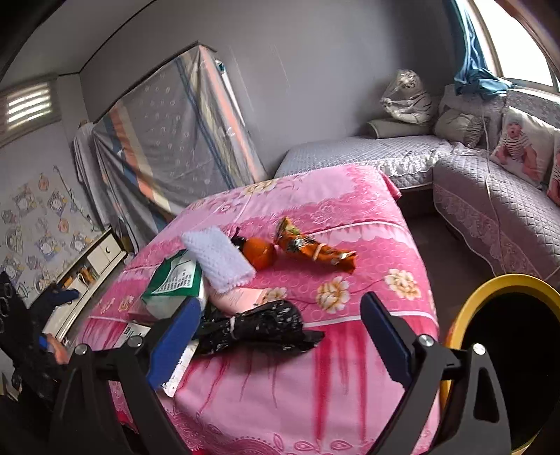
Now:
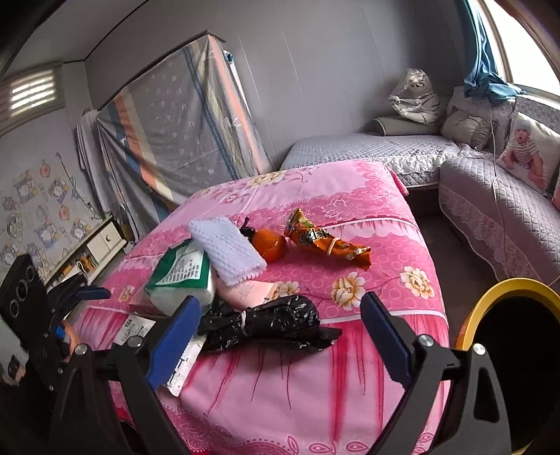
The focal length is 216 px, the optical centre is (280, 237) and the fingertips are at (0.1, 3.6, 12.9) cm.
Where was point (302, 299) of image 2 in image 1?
[287, 304]
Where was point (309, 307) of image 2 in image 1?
[292, 311]
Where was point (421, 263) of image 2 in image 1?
[408, 265]
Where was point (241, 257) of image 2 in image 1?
[231, 266]
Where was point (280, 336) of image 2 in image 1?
[266, 340]
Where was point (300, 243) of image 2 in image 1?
[287, 250]
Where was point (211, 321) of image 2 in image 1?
[203, 327]
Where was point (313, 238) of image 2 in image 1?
[299, 245]
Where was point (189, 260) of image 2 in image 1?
[182, 270]
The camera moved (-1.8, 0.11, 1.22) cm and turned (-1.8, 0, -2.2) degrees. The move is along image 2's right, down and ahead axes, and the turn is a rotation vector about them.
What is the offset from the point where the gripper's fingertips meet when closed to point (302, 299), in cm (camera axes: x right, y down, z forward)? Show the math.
Same point in image 1: (287, 304)
Lens distortion: too large to triangulate
Depth ≈ 21.5 cm
Right of the camera ≈ 2.3 cm
Down from the camera ≈ 6.4 cm
Offset = (right, down, depth) - fingertips = (2.3, 6.4, 21.5) - (0.1, 3.6, 12.9) = (2.2, 2.8, 8.6) cm
Between the fingers? no
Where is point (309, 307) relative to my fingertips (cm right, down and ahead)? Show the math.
Same point in image 1: (292, 311)
Lens distortion: small
Corrected for the turn = (292, 311) rotated by (1.8, 0, 2.2) degrees = (289, 304)
Parallax in x = 289 - 309 = -20 px
Pixels from centre = 289 - 280 = 9 px
Depth = (focal length · move right - pixels from centre · move ahead) / parallax = (216 · (-1.8) - 9 · 1.22) / (-20) = (-388.8 - 10.98) / (-20) = -399.78 / (-20) = 20.0 cm
Right of the camera ≈ 2.8 cm
Down from the camera ≈ 6.7 cm
Offset = (right, down, depth) - fingertips = (2.8, 6.7, 20.0) - (0.1, 3.6, 12.9) = (2.7, 3.1, 7.1) cm
Between the fingers? no
